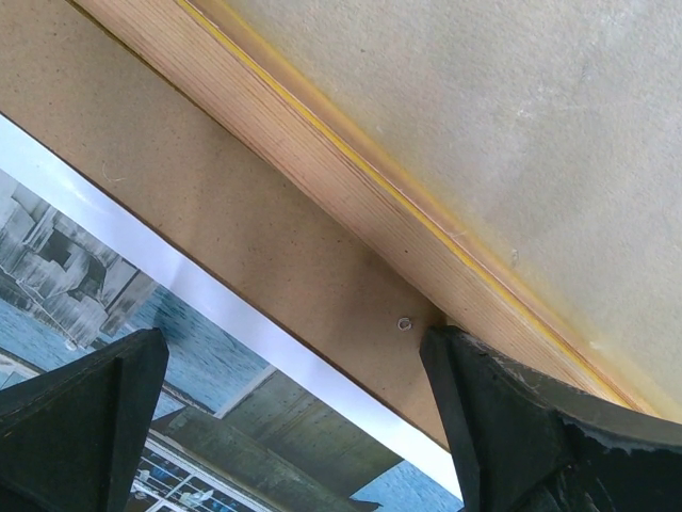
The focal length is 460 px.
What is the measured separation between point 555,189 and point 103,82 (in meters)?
0.13

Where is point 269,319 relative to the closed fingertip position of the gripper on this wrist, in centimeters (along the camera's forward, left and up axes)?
(0.0, 0.9, 0.6)

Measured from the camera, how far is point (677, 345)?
0.527 ft

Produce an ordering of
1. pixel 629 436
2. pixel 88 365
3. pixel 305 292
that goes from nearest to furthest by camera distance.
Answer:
pixel 629 436, pixel 88 365, pixel 305 292

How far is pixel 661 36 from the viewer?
0.390 feet

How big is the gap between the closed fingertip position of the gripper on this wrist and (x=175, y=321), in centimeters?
4.1

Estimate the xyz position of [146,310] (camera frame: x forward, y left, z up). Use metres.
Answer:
(0.147, 0.064, -0.018)

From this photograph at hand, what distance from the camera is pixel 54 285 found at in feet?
0.47

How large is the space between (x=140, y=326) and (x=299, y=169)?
7.7 centimetres

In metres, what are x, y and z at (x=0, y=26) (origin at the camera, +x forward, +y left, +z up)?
(0.111, 0.086, 0.058)

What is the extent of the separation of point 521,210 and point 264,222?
7.6cm

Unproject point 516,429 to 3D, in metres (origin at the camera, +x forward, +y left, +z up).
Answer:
(0.092, -0.035, -0.035)

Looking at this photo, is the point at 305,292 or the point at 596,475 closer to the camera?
the point at 596,475

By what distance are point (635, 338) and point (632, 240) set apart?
3.8 centimetres

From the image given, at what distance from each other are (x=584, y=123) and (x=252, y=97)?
0.296ft

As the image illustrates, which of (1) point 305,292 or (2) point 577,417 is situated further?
(1) point 305,292

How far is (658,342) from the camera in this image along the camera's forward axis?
16.0cm

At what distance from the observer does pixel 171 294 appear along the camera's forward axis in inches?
5.65

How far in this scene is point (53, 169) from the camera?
0.12 m

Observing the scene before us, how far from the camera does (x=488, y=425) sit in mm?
107

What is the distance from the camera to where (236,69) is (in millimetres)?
114

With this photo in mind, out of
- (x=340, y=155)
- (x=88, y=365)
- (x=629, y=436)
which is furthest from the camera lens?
(x=340, y=155)

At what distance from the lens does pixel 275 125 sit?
120 millimetres

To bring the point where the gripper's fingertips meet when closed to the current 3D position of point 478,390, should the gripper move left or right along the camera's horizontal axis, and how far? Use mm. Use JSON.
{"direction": "right", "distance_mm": 48}

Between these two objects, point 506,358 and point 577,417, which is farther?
point 506,358

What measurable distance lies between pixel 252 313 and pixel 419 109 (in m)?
0.08

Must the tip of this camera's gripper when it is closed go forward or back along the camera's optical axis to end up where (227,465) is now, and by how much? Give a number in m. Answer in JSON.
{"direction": "forward", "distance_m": 0.031}
